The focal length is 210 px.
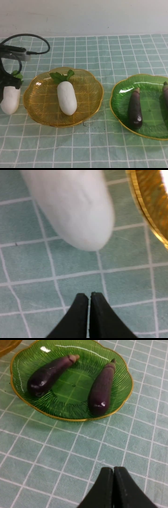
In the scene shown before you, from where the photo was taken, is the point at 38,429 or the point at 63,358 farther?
the point at 63,358

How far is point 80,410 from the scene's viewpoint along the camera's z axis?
1.423 ft

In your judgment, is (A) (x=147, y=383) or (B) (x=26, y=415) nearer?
(B) (x=26, y=415)

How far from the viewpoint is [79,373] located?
0.498 meters

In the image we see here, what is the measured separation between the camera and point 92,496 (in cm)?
8.3

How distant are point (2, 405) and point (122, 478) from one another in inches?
14.72

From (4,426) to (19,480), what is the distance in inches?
4.21

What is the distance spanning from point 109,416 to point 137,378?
152 millimetres

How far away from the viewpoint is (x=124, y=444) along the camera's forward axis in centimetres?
40.0

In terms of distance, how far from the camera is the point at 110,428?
41.6 cm

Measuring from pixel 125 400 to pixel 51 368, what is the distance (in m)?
0.163

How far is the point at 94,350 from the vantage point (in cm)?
50.8

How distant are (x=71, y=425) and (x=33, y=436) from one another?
71 millimetres

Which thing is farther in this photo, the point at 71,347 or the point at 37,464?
the point at 71,347

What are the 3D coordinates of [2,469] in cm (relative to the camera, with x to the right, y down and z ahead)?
(-12.8, 7.3, 35.2)

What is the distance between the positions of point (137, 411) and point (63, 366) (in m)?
0.187

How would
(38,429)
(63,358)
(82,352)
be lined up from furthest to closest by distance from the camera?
(82,352) > (63,358) > (38,429)

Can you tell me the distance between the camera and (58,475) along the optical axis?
354 mm

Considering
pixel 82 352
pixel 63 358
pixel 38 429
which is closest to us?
pixel 38 429

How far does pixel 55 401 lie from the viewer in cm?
44.3

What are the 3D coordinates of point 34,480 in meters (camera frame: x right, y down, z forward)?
(-0.078, 0.089, 0.347)

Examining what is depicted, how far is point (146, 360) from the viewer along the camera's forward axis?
56.3 centimetres

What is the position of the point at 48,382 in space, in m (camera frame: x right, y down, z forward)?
(-0.069, -0.082, 0.427)
